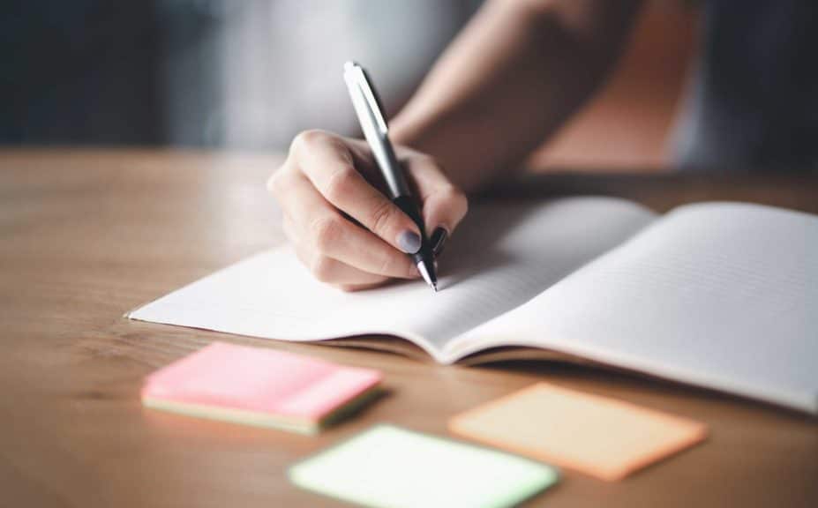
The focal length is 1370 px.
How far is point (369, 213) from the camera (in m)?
0.61
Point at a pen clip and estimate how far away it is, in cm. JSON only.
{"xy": [366, 94], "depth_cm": 67.8}
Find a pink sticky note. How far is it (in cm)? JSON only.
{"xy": [258, 386], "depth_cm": 51.4}
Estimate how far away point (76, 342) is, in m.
0.59
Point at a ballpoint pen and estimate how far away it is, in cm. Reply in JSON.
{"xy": [387, 160], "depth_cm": 66.2}
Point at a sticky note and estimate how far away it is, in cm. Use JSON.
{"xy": [578, 430], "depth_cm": 49.1}
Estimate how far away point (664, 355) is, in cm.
51.3
